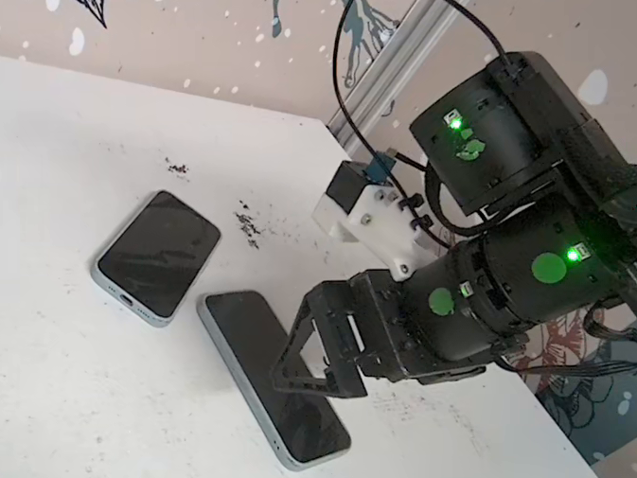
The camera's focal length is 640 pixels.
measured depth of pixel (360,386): 40.5 centimetres
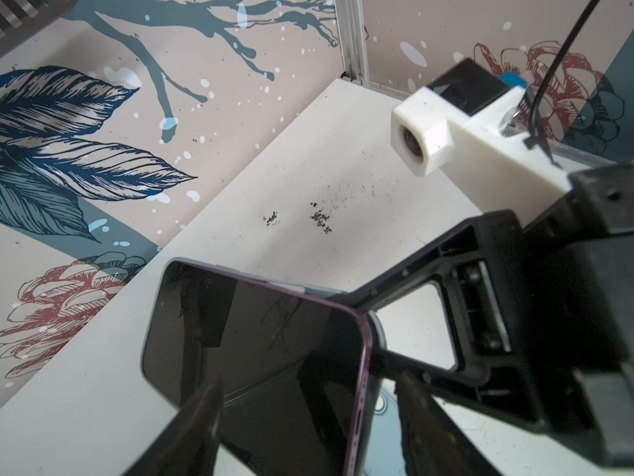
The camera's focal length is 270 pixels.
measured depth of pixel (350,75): 63.8 centimetres
